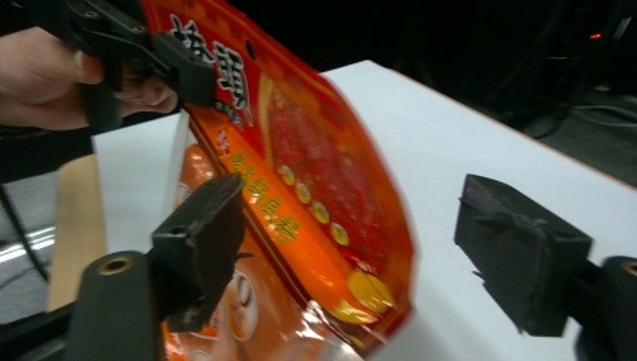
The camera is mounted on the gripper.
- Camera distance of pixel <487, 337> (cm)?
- 23.9 centimetres
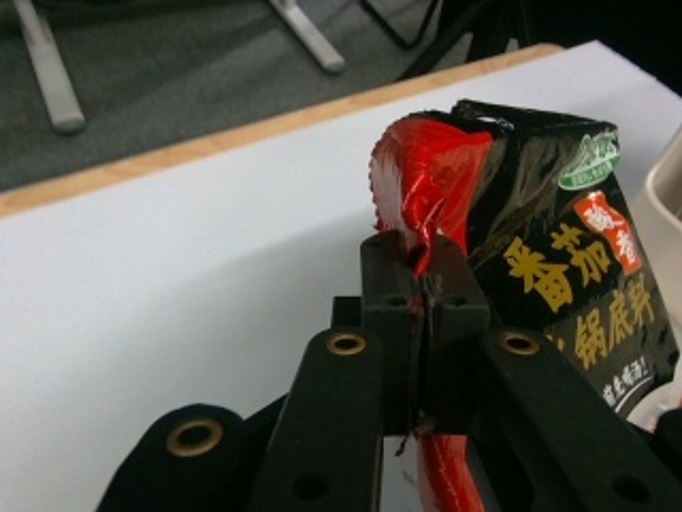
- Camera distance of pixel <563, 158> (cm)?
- 13.3 centimetres
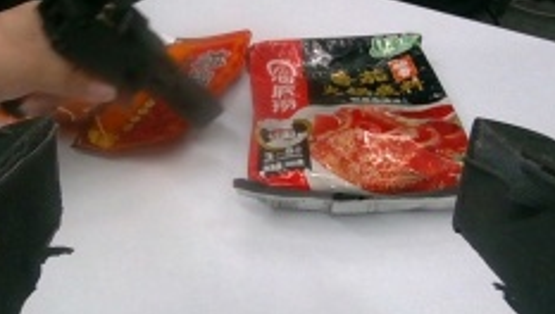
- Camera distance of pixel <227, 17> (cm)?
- 56.6 centimetres
